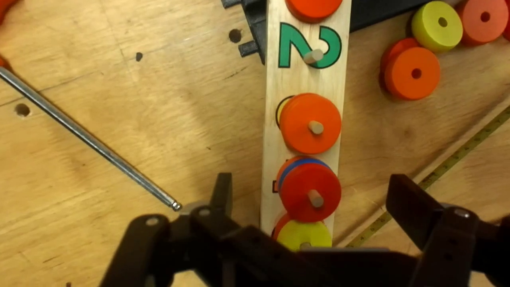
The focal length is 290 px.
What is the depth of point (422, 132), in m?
0.227
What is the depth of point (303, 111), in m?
0.176
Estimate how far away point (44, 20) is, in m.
0.199
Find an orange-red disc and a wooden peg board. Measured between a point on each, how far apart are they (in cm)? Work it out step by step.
Orange-red disc: pixel (308, 108), depth ≈ 17.6 cm
Wooden peg board: pixel (298, 79), depth ≈ 19.2 cm
Gap across the image ≈ 2.2 cm
Depth gap = 19.2 − 17.6 = 1.6 cm
Total distance = √(gap across the image² + depth gap²) = √(2.2² + 1.6²) = 2.7 cm
